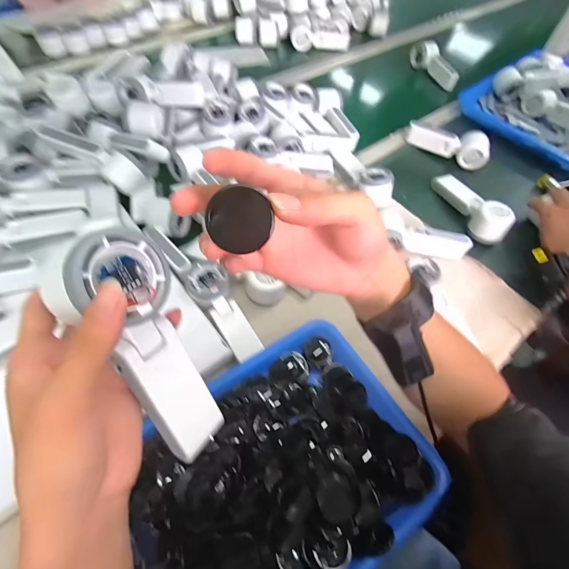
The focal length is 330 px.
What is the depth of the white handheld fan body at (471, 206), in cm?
61.4
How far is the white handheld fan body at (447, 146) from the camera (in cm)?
71.0
